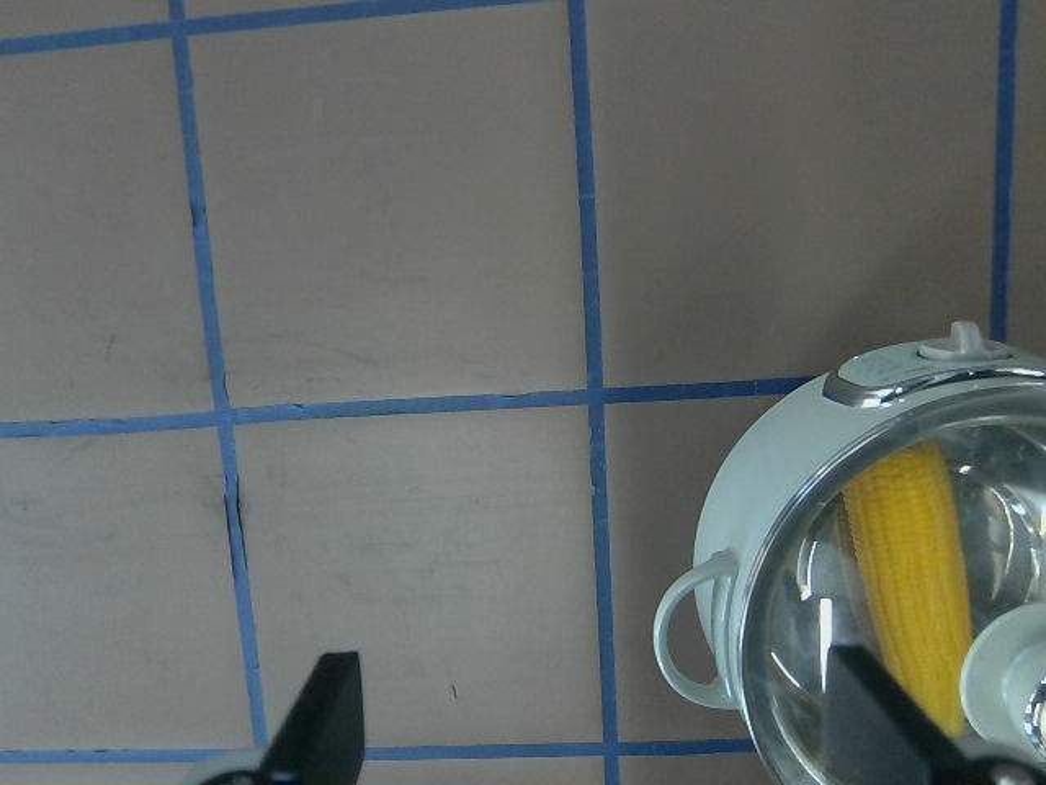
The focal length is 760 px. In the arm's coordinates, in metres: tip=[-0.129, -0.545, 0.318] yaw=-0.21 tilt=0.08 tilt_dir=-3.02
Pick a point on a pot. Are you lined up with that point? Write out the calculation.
Pot: at (736, 542)
Where the gripper would land: (587, 419)
Gap right in the image ≈ 0.073 m
Gap up in the image ≈ -0.043 m
Image right, in the arm's axes = (cos(yaw), sin(yaw)) = (cos(-0.21), sin(-0.21)) = (0.978, -0.208)
Image up, in the arm's axes = (-sin(yaw), cos(yaw)) = (0.208, 0.978)
Move = gap right × image right + gap up × image up = 0.073 × (0.978, -0.208) + (-0.043) × (0.208, 0.978) = (0.062, -0.057) m
Target = tip + move = (-0.129, -0.545) + (0.062, -0.057) = (-0.067, -0.602) m
Distance to move = √(0.062² + (-0.057)²) = 0.084 m
Lined up (within 0.02 m)? 0.084 ≥ 0.02, so no
